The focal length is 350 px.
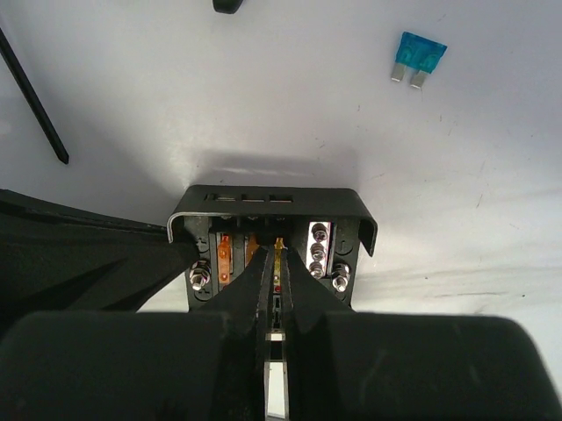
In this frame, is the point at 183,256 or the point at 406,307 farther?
the point at 406,307

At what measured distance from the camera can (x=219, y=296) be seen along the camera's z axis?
0.089m

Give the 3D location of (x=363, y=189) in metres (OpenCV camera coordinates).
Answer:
(0.040, -0.011, 0.172)

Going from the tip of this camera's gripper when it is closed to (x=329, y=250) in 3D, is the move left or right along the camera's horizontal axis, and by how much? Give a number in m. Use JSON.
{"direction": "right", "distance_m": 0.027}

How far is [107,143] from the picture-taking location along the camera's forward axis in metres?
0.154

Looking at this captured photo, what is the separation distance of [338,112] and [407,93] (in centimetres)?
3.2

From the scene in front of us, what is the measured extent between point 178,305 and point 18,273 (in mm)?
103

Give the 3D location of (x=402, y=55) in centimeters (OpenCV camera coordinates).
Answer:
(5.0, -6.5, 14.2)

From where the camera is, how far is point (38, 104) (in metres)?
0.142

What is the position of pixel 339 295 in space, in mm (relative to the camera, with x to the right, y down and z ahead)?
(28, 41, 170)

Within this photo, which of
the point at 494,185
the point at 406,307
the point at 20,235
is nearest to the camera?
the point at 20,235

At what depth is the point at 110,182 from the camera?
163mm

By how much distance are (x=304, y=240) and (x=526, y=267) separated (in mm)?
143

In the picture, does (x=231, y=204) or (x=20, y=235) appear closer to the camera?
(x=20, y=235)

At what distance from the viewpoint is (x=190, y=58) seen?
14.0 cm

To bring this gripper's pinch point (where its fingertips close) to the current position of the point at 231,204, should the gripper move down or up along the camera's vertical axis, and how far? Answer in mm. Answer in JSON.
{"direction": "up", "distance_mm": 21}

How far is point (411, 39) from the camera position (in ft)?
0.459

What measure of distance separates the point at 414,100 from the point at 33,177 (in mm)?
179

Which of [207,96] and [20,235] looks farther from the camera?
[207,96]

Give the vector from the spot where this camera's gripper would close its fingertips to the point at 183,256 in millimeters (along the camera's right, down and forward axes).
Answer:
(-38, 1, 2)

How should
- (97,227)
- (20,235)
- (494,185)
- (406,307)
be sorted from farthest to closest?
(406,307) → (494,185) → (97,227) → (20,235)

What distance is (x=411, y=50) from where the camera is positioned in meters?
0.140

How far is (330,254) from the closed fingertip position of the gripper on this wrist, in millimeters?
28

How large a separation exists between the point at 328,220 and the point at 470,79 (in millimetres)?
88

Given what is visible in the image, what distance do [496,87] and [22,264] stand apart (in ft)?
0.642

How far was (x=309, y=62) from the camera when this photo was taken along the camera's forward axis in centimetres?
14.4

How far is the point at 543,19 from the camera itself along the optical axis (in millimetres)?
141
